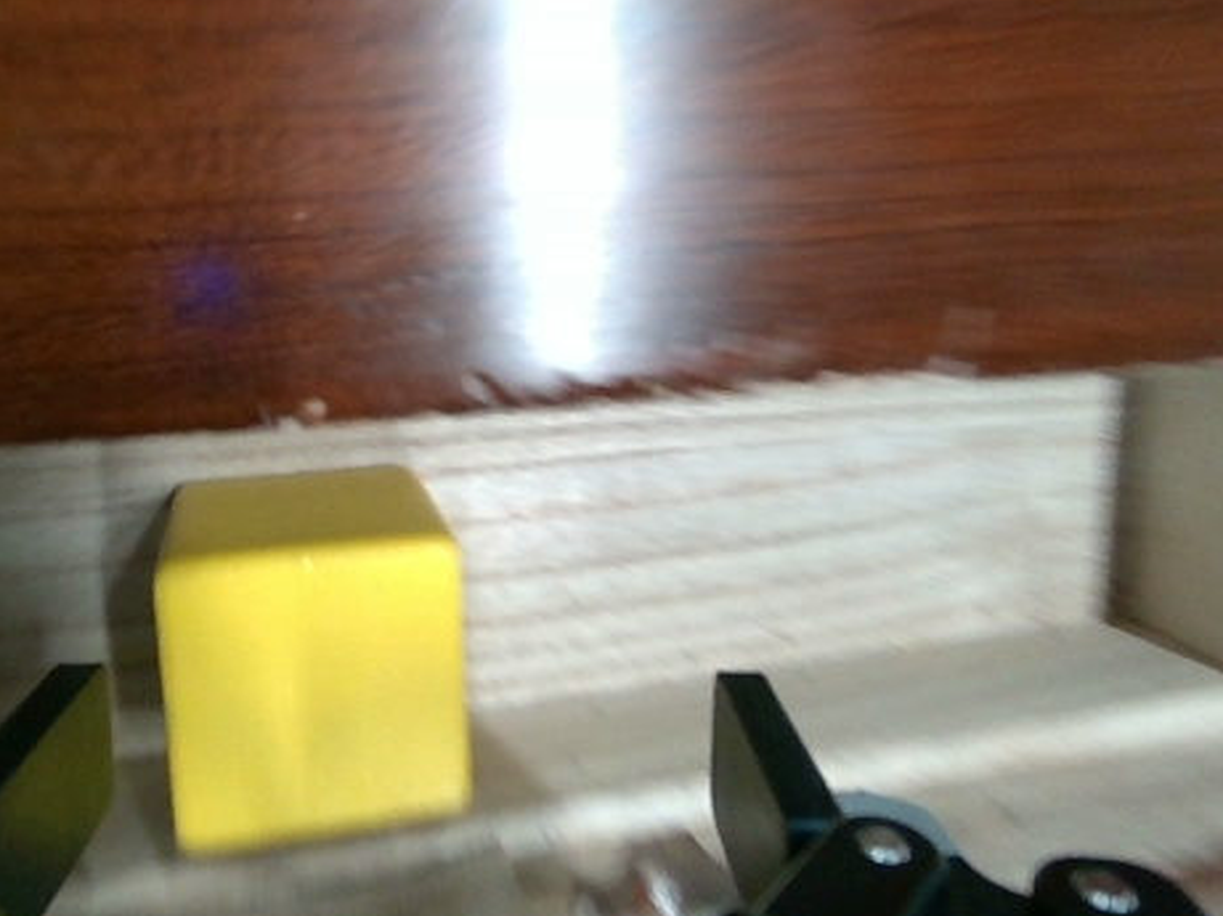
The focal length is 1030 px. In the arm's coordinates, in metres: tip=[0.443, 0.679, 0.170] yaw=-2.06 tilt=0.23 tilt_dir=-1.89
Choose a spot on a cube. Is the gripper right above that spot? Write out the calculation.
Cube: pixel (309, 609)
Where the gripper would land: (421, 696)
Error right in the image ≈ -0.017 m
Error up in the image ≈ 0.016 m
Image right, in the arm's axes = (cos(yaw), sin(yaw)) = (cos(-2.06), sin(-2.06)) = (-0.470, -0.883)
Image up, in the arm's axes = (-sin(yaw), cos(yaw)) = (0.883, -0.470)
Move = error right × image right + error up × image up = -0.017 × (-0.470, -0.883) + 0.016 × (0.883, -0.470) = (0.022, 0.007) m
Goal = tip + move = (0.443, 0.679) + (0.022, 0.007) = (0.465, 0.686) m
Distance to move = √(0.022² + 0.007²) = 0.023 m
Lined up (within 0.02 m)? 0.023 ≥ 0.02, so no
